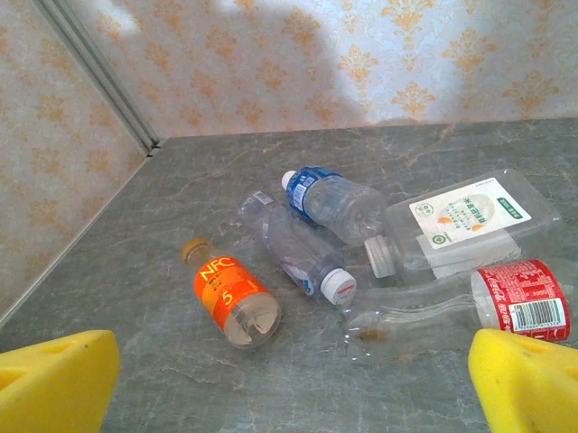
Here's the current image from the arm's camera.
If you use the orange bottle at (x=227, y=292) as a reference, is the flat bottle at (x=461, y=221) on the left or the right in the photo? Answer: right
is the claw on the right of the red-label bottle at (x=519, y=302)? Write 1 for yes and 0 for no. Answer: 0
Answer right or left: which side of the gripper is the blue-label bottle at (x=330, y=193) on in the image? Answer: right
